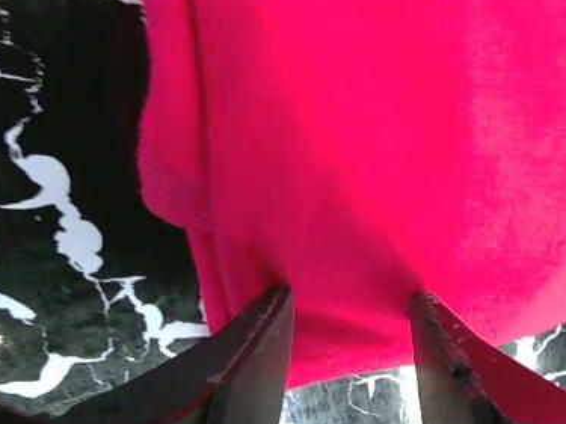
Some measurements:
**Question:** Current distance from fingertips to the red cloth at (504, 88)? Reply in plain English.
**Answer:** Something like 2.6 inches.

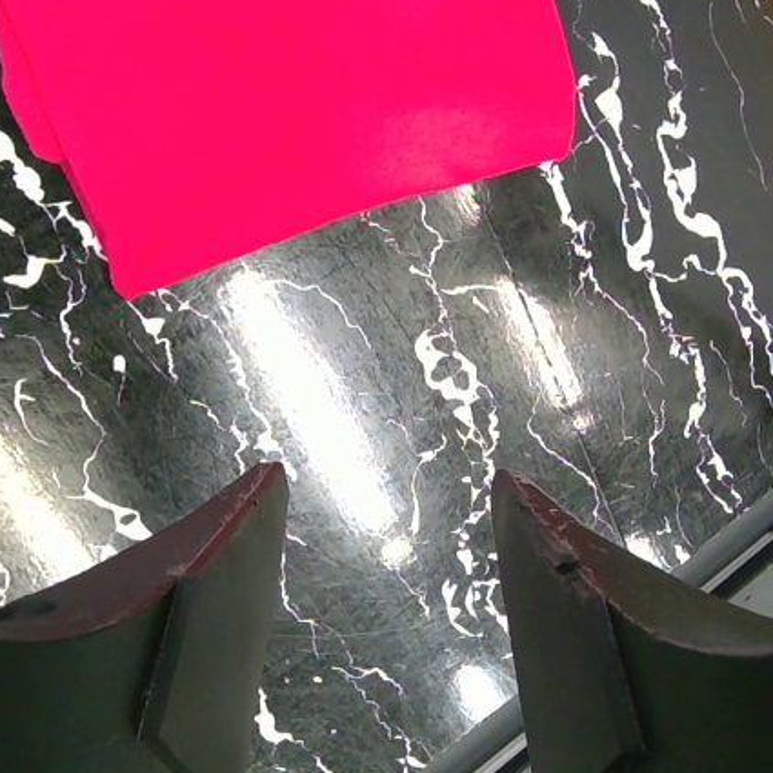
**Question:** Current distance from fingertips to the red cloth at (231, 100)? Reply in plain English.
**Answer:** Something like 7.6 inches.

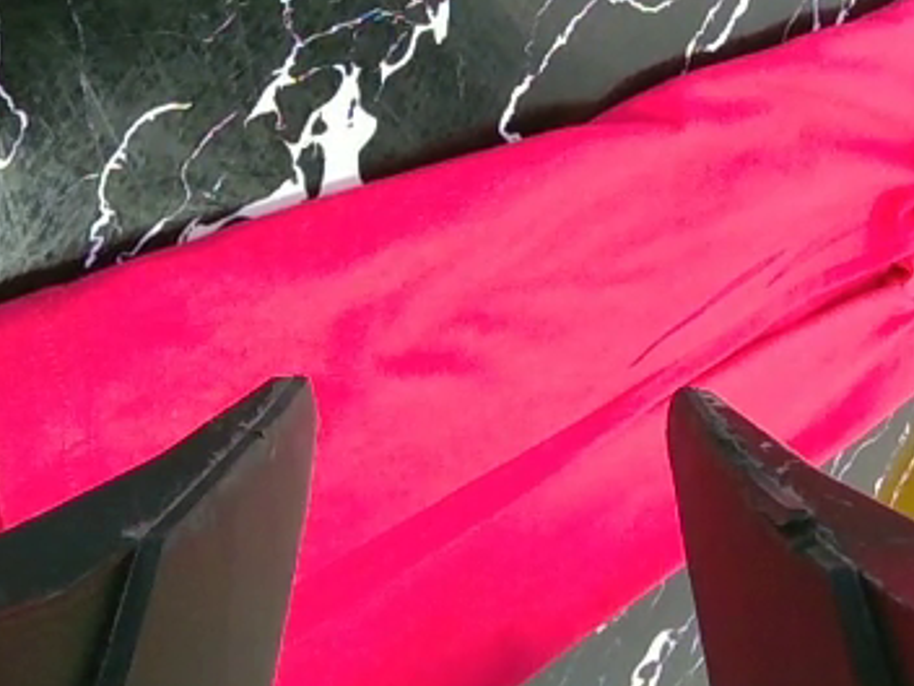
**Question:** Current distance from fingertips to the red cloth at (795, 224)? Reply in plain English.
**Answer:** Something like 10.5 inches.

